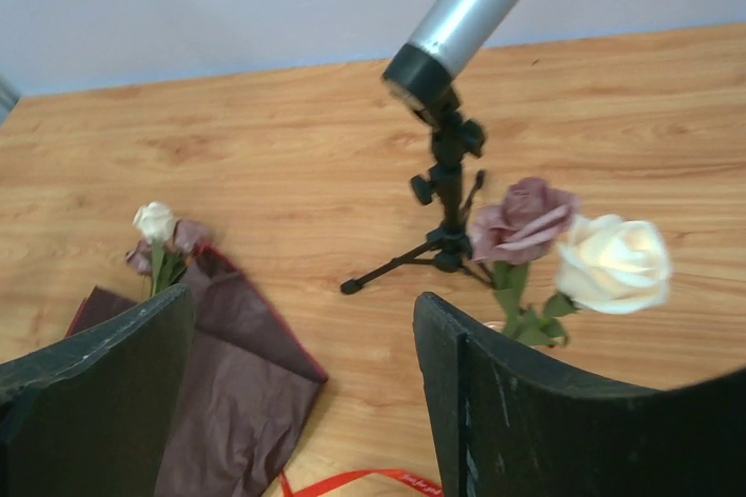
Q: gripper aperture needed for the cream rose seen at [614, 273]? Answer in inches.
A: 1.7 inches
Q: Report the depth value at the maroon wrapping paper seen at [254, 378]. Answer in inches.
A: 15.5 inches
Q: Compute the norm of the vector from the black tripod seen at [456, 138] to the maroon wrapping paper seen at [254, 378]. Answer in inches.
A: 10.3 inches
